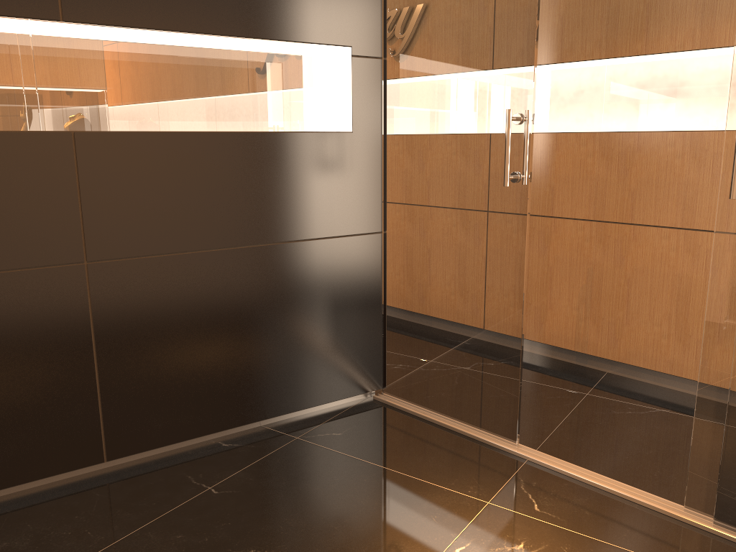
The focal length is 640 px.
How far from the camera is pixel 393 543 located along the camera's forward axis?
2.28m

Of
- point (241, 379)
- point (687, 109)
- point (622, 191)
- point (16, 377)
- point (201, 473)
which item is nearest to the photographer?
point (16, 377)

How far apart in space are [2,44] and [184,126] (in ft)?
2.31

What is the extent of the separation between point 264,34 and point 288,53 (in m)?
0.14

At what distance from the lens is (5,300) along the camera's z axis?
2.44 meters

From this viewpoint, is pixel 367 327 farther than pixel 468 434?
Yes

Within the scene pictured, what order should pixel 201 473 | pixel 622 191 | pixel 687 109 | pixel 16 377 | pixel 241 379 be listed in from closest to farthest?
1. pixel 16 377
2. pixel 201 473
3. pixel 241 379
4. pixel 687 109
5. pixel 622 191

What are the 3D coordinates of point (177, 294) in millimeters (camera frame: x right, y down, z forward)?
(-841, 81, 2810)

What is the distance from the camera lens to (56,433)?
262 cm

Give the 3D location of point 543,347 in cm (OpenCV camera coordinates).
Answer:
(117, 48, 423)

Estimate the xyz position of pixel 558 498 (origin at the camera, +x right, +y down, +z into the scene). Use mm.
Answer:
(763, 893, 2559)

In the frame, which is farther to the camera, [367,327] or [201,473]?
[367,327]

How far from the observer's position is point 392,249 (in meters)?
3.33

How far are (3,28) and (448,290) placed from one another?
6.93 feet

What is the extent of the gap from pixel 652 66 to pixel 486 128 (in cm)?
128

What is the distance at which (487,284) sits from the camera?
9.61ft

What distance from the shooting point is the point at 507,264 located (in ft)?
9.30

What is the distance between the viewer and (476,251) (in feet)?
9.67

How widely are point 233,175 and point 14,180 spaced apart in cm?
87

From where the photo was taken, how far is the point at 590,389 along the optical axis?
3672 millimetres

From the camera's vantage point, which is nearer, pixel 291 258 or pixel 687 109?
pixel 291 258

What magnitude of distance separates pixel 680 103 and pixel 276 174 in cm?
215

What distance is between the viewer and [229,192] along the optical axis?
286 centimetres
